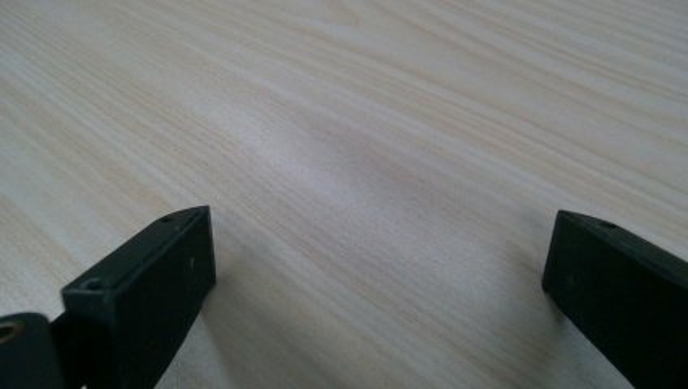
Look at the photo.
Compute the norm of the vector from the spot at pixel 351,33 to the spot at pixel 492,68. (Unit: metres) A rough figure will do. approx. 0.06 metres
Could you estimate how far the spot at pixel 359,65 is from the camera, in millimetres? approx. 137 millimetres
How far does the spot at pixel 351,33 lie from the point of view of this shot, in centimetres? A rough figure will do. approx. 14 centimetres
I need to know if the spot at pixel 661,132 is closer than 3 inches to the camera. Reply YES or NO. NO
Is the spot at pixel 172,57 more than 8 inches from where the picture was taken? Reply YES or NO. NO
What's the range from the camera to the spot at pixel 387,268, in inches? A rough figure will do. approx. 4 inches
